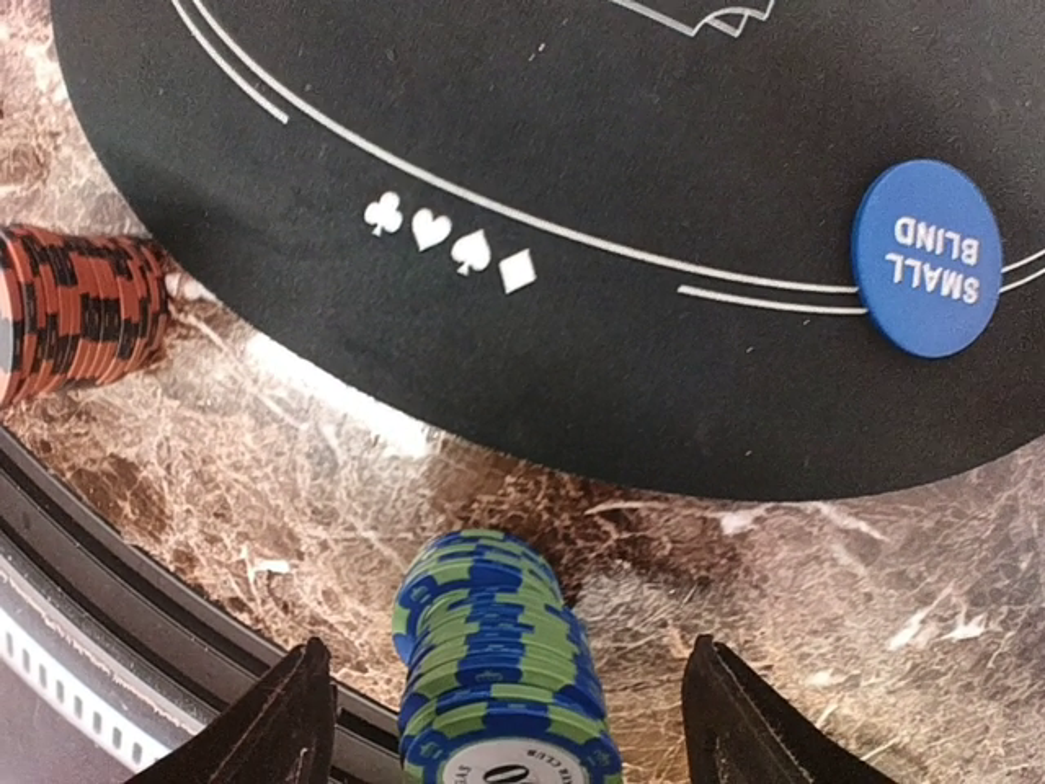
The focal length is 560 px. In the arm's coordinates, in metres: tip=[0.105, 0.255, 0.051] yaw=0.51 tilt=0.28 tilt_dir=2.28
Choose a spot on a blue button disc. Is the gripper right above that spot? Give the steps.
Blue button disc: pixel (926, 237)
Going straight down, the gripper lands at: (509, 677)
Error right in the image ~ 0.098 m
Error up in the image ~ 0.086 m
Image right, in the arm's axes = (cos(yaw), sin(yaw)) = (cos(0.51), sin(0.51)) = (0.873, 0.488)
Image up, in the arm's axes = (-sin(yaw), cos(yaw)) = (-0.488, 0.873)
Move = error right * image right + error up * image up = 0.098 * (0.873, 0.488) + 0.086 * (-0.488, 0.873) = (0.044, 0.123) m
Goal = tip + move = (0.105, 0.255) + (0.044, 0.123) = (0.149, 0.378) m
Length of the move = sqrt(0.044**2 + 0.123**2) = 0.131 m
Lined up (within 0.02 m)? 0.131 >= 0.02, so no
